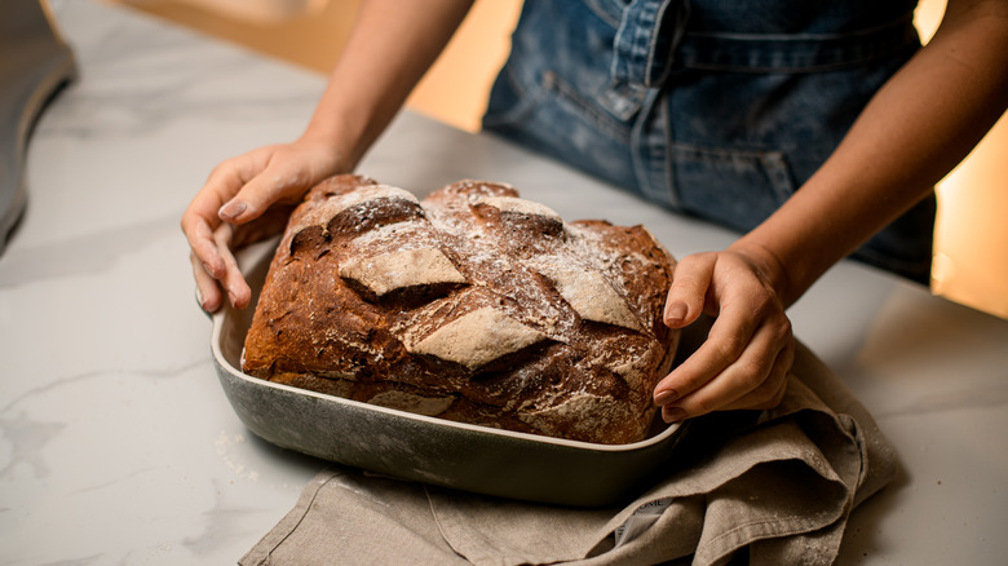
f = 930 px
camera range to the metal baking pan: 0.556 metres
